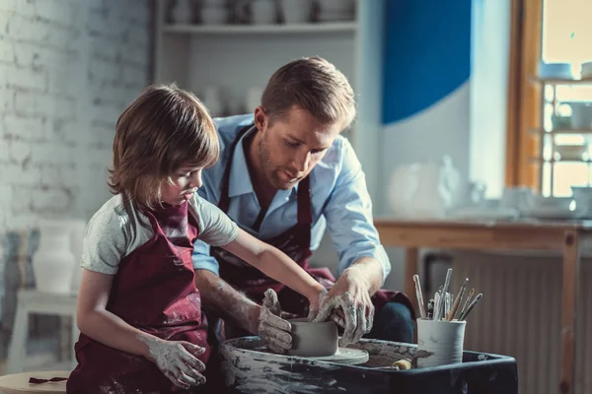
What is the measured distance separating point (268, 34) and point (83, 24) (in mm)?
855

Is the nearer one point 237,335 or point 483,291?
point 237,335

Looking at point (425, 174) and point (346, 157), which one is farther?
point (425, 174)

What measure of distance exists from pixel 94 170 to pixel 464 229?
59.8 inches

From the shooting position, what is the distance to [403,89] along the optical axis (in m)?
3.86

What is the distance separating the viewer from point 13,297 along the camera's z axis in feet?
10.6

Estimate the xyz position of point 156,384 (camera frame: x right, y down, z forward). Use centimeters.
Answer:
(-25, 34, 161)

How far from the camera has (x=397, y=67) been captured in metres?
3.88

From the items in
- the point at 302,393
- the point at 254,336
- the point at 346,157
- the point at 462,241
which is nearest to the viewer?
the point at 302,393

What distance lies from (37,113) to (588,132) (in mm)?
2090

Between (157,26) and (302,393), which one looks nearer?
(302,393)

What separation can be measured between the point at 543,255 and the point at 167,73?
1.79 meters

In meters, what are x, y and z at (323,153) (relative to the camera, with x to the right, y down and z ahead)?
(0.06, -0.10, 2.04)

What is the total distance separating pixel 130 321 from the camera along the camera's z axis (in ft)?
5.35

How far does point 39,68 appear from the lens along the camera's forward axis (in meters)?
3.33

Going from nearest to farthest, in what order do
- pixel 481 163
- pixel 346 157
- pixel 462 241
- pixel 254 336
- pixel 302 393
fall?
pixel 302 393
pixel 254 336
pixel 346 157
pixel 462 241
pixel 481 163

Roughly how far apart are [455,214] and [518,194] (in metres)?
0.26

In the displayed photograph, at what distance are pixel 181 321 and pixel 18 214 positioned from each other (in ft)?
5.78

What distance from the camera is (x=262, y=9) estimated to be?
3850 millimetres

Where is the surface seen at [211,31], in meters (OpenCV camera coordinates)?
(-0.37, -0.73, 3.93)

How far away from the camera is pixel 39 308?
3090 millimetres

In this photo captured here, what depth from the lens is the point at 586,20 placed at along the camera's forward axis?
370 centimetres

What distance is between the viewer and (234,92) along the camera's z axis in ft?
13.4
